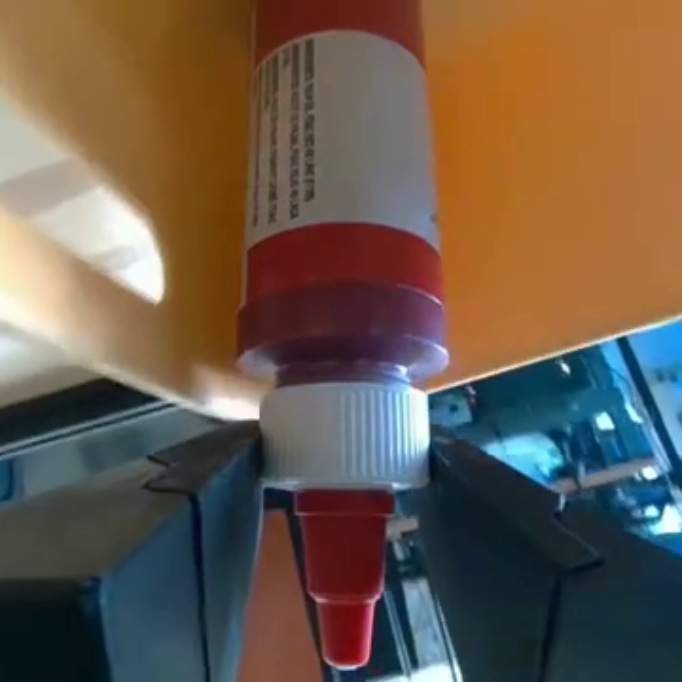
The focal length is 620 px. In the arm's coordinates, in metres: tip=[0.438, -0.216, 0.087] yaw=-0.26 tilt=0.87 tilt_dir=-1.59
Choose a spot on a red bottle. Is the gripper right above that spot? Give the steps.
Red bottle: pixel (341, 228)
Spot straight below the gripper: (224, 65)
Gap right in the image ≈ 0.005 m
Gap up in the image ≈ 0.026 m, ignoring height (the point only appears below the landing spot because of the viewpoint)
Image right, in the arm's axes = (cos(yaw), sin(yaw)) = (cos(-0.26), sin(-0.26)) = (0.966, -0.257)
Image up, in the arm's axes = (-sin(yaw), cos(yaw)) = (0.257, 0.966)
Move = gap right × image right + gap up × image up = 0.005 × (0.966, -0.257) + 0.026 × (0.257, 0.966) = (0.012, 0.024) m
New position = tip + move = (0.438, -0.216) + (0.012, 0.024) = (0.450, -0.192) m
Length of the move = √(0.012² + 0.024²) = 0.027 m
Lined up (within 0.02 m)? 0.027 ≥ 0.02, so no
